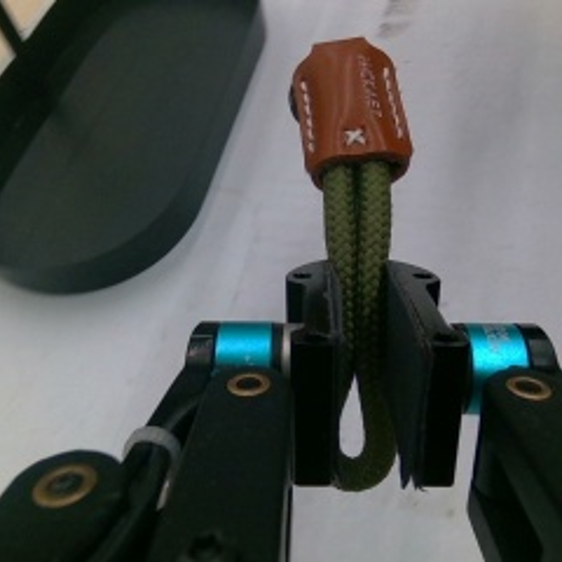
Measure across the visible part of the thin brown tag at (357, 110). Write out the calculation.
True span ≈ 1.9 cm
Edge pixels: (301, 122), (398, 103)
Span in the image = √((398 − 301)² + (122 − 103)²) = 99 px
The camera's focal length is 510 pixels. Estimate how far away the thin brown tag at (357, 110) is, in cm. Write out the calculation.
Distance = focal length × true span / span in the image = 510 × 1.9 / 99 = 9.8 cm
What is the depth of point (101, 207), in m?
0.312
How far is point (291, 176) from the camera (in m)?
0.314
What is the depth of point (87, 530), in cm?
4.7
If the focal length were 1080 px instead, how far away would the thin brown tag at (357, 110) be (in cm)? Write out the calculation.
Distance = focal length × true span / span in the image = 1080 × 1.9 / 99 = 20.7 cm
